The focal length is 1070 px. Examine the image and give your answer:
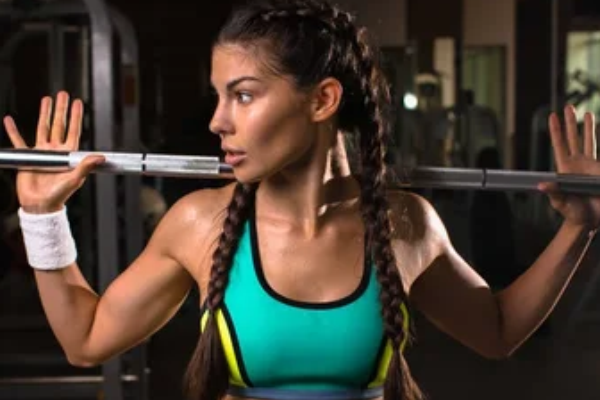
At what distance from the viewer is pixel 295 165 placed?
110 cm

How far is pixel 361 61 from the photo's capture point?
111 cm

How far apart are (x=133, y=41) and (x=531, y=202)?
233 centimetres

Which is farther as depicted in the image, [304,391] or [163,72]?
[163,72]

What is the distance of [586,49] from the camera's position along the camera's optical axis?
5.91 metres

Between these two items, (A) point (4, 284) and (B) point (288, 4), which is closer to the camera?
(B) point (288, 4)

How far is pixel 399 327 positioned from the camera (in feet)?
3.45

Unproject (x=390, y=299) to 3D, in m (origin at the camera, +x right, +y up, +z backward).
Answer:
(0.09, -0.10, -1.05)

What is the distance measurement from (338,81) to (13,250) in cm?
399

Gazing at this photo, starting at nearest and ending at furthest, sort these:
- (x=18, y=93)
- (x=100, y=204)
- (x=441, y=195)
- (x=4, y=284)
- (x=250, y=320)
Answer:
(x=250, y=320) < (x=100, y=204) < (x=441, y=195) < (x=4, y=284) < (x=18, y=93)

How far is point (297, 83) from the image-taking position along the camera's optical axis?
1.04 metres

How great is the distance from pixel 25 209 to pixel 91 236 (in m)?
3.39

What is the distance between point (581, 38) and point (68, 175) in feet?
17.1

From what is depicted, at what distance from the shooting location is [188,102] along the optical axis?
11.9 meters

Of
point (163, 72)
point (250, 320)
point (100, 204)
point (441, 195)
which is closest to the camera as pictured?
point (250, 320)

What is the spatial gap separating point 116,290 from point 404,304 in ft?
1.02

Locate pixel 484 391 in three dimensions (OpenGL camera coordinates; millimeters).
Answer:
(695, -722, -3989)

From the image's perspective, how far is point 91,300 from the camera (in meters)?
1.16

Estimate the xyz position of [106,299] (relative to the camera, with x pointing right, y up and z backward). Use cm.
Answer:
(-21, -11, -115)

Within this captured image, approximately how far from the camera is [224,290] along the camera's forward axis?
106 centimetres

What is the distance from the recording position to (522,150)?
6859 millimetres

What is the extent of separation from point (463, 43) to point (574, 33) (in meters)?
6.18
